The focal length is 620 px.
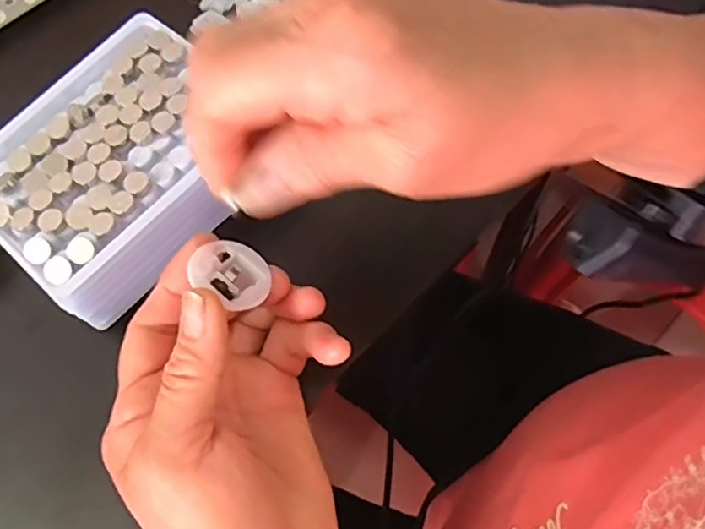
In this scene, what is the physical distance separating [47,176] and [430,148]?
193mm

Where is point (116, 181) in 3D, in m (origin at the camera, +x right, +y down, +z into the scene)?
(-0.106, -0.037, 0.273)

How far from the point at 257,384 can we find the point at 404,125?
0.143 meters

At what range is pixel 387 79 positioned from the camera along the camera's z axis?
0.155m

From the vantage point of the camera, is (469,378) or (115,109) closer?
(115,109)

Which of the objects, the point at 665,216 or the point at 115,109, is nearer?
the point at 665,216

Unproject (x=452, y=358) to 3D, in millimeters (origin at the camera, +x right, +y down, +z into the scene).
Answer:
(90, 85, 562)

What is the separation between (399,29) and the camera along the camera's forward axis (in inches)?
6.04

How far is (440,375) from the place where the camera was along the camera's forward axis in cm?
56.0

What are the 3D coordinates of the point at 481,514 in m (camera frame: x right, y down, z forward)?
(0.065, 0.126, 0.316)

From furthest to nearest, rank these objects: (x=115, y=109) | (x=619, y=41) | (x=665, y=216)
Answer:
(x=115, y=109)
(x=665, y=216)
(x=619, y=41)

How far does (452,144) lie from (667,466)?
150 millimetres

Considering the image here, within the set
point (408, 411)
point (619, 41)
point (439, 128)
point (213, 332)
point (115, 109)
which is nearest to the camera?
point (439, 128)

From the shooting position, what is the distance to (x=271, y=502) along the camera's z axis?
222 mm

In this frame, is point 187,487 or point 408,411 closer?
point 187,487

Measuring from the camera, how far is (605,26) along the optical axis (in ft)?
0.628

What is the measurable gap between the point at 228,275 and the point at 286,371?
2.02 inches

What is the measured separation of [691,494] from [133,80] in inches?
11.35

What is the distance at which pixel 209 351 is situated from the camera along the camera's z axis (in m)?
0.221

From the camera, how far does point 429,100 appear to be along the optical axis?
15.9cm

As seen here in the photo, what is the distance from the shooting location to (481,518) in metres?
0.314

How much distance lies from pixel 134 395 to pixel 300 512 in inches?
3.06

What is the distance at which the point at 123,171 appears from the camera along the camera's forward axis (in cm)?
27.4
